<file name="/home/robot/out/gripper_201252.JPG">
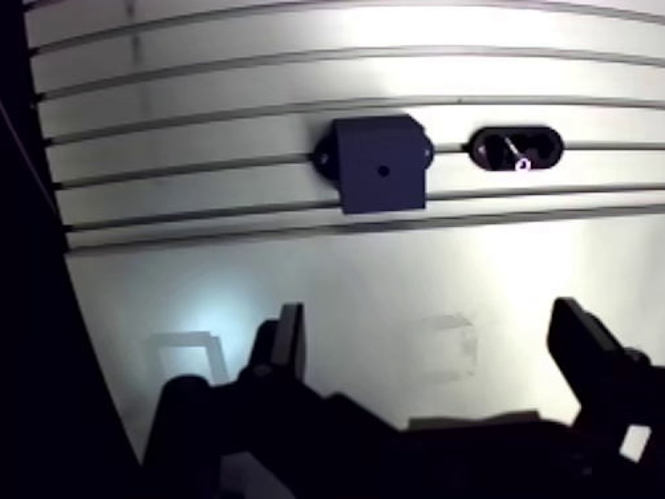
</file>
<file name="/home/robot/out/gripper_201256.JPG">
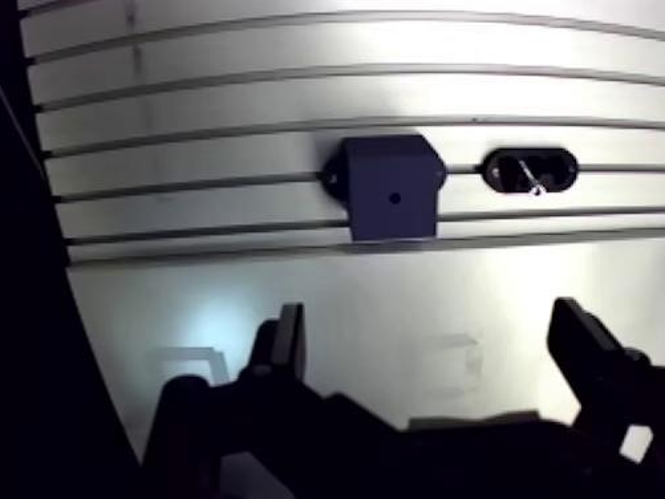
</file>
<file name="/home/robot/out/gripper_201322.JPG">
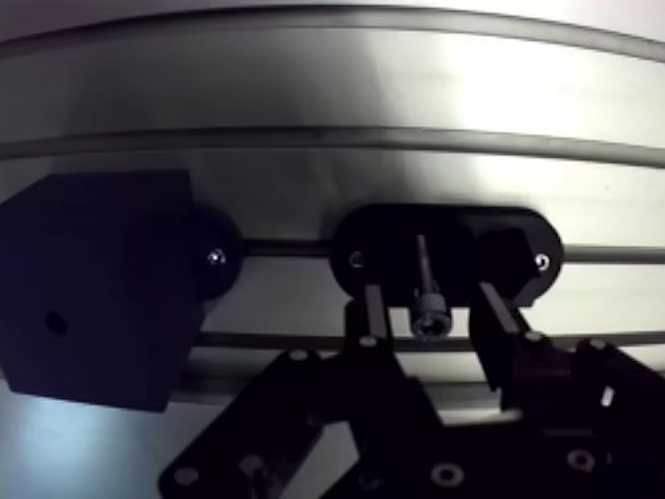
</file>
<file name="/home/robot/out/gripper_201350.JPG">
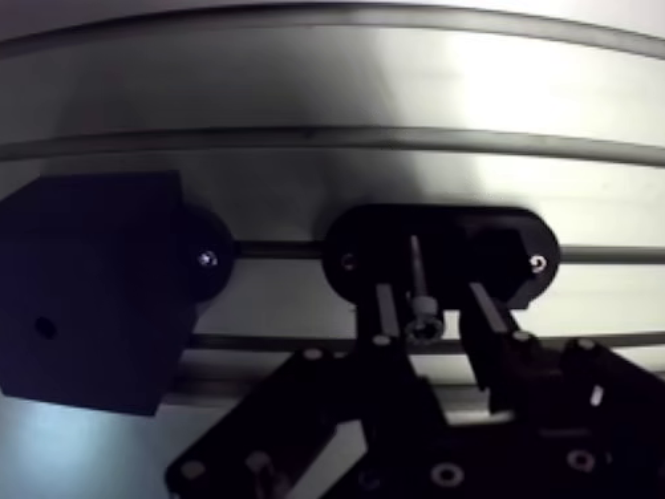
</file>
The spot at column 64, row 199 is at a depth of 18.0 centimeters.
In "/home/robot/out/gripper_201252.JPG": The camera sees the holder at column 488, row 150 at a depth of 48.5 centimeters.
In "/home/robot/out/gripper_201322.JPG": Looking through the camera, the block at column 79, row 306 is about 16.1 centimeters away.
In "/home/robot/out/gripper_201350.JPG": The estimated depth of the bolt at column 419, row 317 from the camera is 17.3 centimeters.
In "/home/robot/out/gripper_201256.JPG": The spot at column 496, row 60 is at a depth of 43.4 centimeters.
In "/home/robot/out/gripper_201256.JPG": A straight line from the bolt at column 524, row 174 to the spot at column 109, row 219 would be 41.7 centimeters long.
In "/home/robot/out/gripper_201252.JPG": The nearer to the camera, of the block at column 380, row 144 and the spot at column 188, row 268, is the block at column 380, row 144.
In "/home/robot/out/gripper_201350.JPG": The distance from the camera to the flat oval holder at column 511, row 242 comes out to 20.3 centimeters.
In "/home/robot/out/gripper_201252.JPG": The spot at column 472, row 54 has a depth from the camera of 46.0 centimeters.
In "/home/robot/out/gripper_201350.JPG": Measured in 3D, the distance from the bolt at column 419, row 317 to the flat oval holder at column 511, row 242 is 6.0 centimeters.
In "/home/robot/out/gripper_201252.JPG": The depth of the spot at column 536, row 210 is 52.7 centimeters.
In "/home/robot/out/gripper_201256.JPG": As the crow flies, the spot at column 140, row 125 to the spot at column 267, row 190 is 14.0 centimeters.
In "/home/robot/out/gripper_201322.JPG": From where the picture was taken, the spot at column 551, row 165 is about 20.4 centimeters away.
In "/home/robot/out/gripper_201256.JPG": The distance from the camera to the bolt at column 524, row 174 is 45.4 centimeters.
